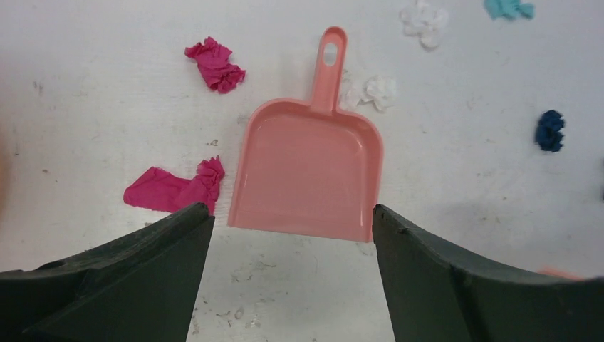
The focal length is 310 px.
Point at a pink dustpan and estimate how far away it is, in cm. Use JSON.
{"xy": [307, 183], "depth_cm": 31.3}
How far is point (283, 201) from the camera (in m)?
0.30
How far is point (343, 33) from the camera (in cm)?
29.8
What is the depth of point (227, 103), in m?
0.31
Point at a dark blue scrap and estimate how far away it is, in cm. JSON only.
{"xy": [548, 135], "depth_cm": 39.5}
